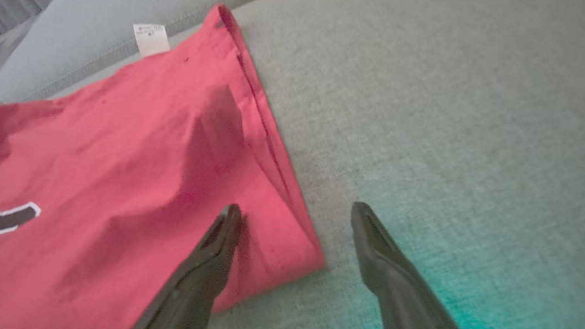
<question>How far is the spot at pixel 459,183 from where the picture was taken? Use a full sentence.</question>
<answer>The spot at pixel 459,183 is at a depth of 105 mm.</answer>
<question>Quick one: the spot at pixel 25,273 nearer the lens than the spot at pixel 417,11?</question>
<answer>Yep</answer>
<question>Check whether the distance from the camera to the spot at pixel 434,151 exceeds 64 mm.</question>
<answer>Yep</answer>
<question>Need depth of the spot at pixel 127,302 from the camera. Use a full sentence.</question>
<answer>From the viewpoint of this photo, the spot at pixel 127,302 is 100 mm away.</answer>
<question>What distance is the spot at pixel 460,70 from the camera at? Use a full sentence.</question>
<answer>From the viewpoint of this photo, the spot at pixel 460,70 is 141 mm away.</answer>
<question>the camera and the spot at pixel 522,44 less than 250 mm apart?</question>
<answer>Yep</answer>
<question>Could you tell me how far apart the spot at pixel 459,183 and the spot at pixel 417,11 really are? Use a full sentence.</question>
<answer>From the spot at pixel 459,183 to the spot at pixel 417,11 it is 133 mm.</answer>
